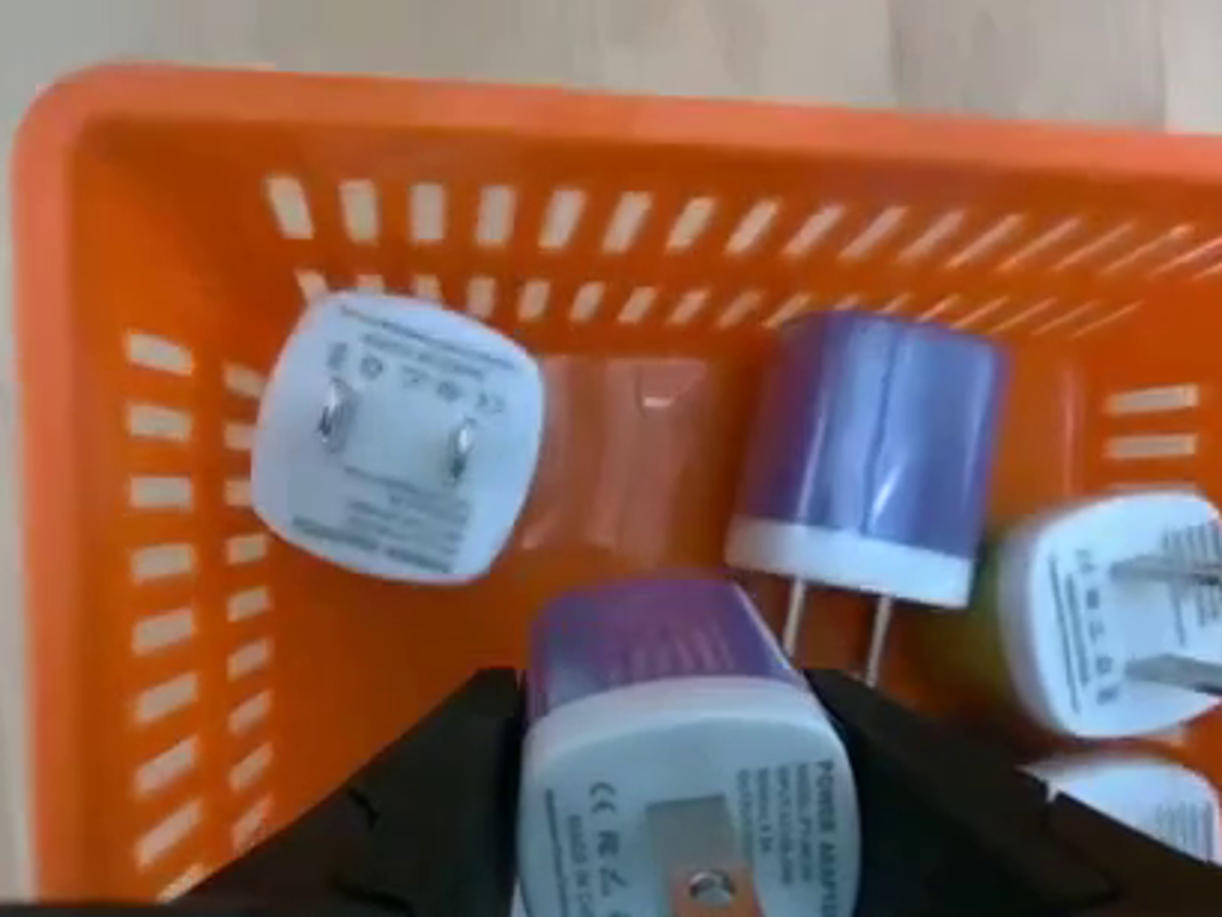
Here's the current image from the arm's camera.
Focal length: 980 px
Question: Determine whether the small plug-in charger at (398, 422) is narrower than 0.6 inches. (Y/N)
Answer: N

